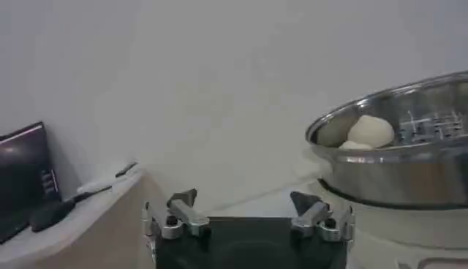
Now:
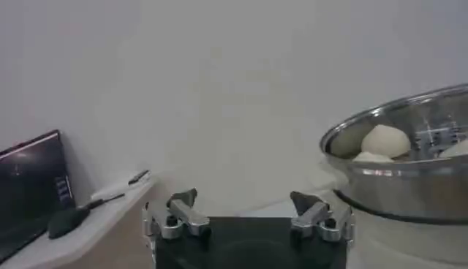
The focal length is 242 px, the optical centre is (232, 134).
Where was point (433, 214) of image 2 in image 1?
[412, 200]
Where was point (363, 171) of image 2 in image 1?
[347, 159]
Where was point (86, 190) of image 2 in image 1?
[72, 183]
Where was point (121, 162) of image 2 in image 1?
[108, 155]
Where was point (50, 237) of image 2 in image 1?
[33, 230]
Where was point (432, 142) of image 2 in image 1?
[415, 132]
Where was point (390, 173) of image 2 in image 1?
[373, 160]
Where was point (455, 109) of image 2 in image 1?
[437, 100]
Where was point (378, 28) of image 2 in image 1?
[366, 20]
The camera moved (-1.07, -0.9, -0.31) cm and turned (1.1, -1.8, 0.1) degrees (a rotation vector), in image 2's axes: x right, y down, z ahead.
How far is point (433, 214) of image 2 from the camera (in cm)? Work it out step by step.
In image 1: (412, 200)
Lens distortion: small
Corrected for the turn = (412, 200) rotated by (-1.1, 1.8, -0.1) degrees = (425, 206)
Shift in x = 425 - 433 = -8 px, too small to triangulate
Depth ≈ 24.6 cm
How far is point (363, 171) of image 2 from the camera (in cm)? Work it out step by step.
In image 1: (347, 159)
Lens distortion: small
Corrected for the turn = (347, 159) rotated by (-1.1, 1.8, -0.1) degrees = (357, 164)
Shift in y = 164 - 171 = -7 px, too small to triangulate
Depth ≈ 28.6 cm
